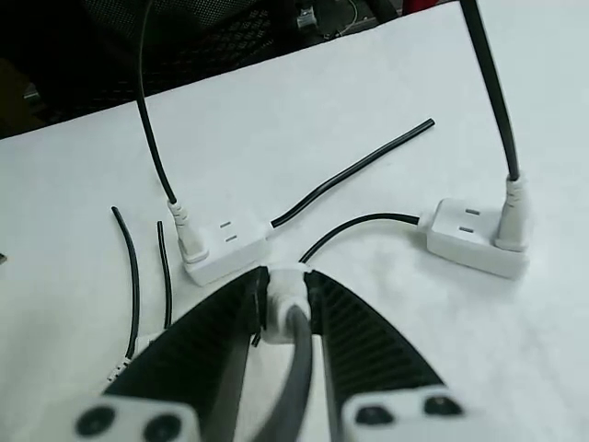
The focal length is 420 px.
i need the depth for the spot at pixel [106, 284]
26.9 cm
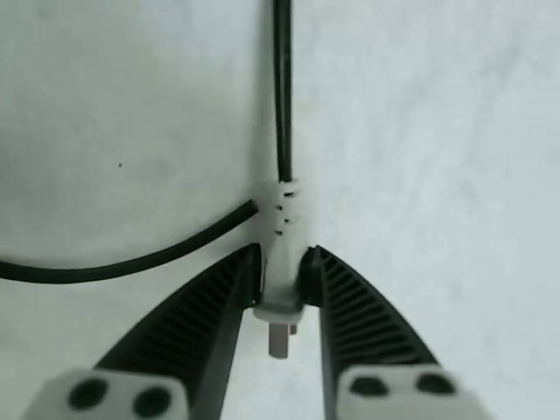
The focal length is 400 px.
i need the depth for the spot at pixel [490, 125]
12.0 cm
